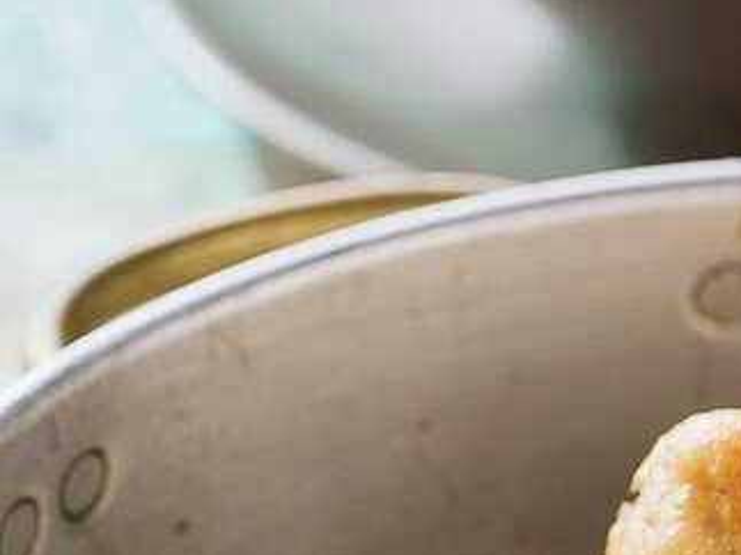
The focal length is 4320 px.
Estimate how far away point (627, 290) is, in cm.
69.3
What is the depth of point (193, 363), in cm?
66.0
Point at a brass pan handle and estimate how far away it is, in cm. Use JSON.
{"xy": [230, 248], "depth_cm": 73.4}
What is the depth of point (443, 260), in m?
0.68
